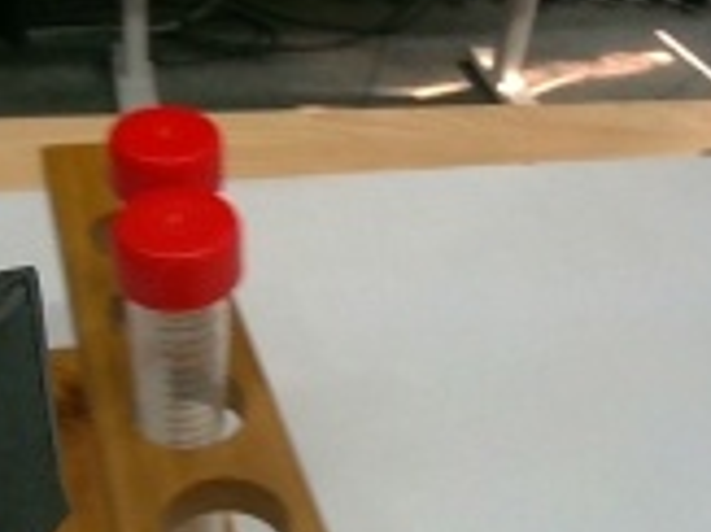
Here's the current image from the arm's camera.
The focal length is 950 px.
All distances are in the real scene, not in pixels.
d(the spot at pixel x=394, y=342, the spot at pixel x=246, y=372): 0.150 m
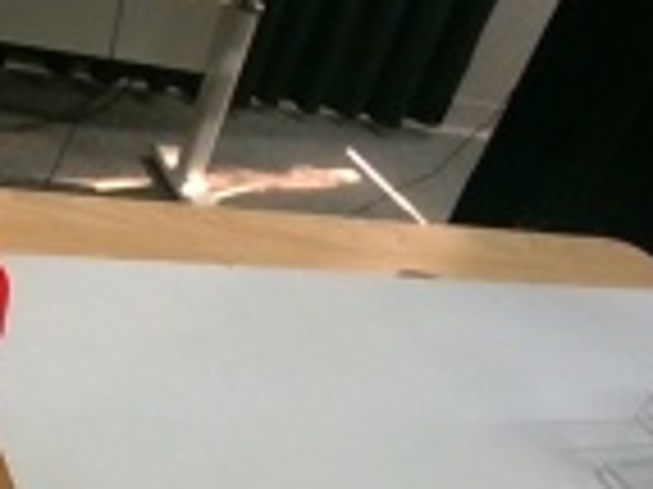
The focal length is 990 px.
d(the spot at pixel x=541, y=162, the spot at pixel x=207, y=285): 1.291 m
